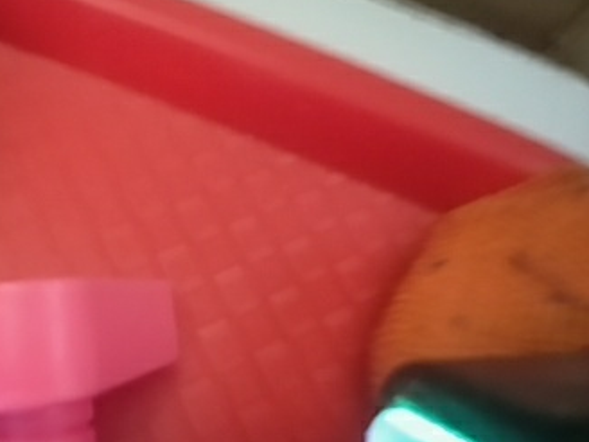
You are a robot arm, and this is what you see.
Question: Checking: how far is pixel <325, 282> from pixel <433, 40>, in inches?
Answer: 3.4

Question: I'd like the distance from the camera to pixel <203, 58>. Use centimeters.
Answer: 12.1

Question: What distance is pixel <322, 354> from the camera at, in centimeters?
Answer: 11.8

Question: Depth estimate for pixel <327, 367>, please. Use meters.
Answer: 0.117

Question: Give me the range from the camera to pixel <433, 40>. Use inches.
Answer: 6.9

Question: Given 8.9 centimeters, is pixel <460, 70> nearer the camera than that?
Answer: Nope.

